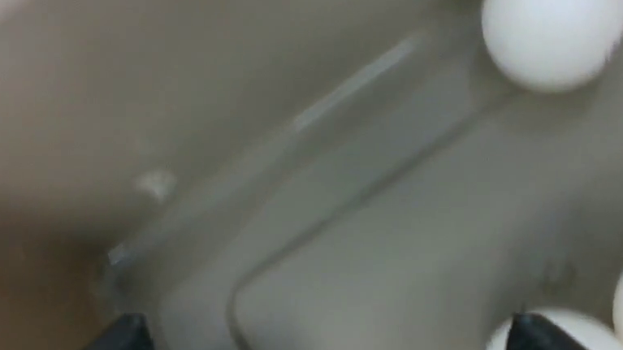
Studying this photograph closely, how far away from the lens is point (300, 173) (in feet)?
0.718

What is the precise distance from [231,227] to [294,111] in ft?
0.129

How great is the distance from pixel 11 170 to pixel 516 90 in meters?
0.140

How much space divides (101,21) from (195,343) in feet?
0.316

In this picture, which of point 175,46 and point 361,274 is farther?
point 361,274

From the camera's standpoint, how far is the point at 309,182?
0.714 feet

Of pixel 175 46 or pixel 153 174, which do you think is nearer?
pixel 175 46

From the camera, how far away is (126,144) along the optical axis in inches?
7.39

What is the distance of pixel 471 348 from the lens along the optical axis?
0.640ft

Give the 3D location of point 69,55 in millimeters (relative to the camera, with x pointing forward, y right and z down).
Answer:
(157, -52, -25)

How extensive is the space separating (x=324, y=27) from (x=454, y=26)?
4.8 centimetres

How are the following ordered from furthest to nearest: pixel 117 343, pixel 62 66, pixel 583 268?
1. pixel 583 268
2. pixel 62 66
3. pixel 117 343

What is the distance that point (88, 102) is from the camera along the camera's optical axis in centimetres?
17.0

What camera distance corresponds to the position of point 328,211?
21.4 centimetres

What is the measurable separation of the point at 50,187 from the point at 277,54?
0.221 feet

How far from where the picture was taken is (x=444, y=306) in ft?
0.655

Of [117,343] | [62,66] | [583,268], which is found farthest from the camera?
[583,268]

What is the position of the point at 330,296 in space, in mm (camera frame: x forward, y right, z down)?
(205, 5, 34)

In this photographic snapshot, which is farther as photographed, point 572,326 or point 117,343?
point 572,326

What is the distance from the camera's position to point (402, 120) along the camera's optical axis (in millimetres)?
219

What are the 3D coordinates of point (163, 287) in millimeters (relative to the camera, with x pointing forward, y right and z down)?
(214, -43, 33)

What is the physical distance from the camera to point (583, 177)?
0.674ft

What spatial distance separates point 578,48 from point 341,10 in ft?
0.204
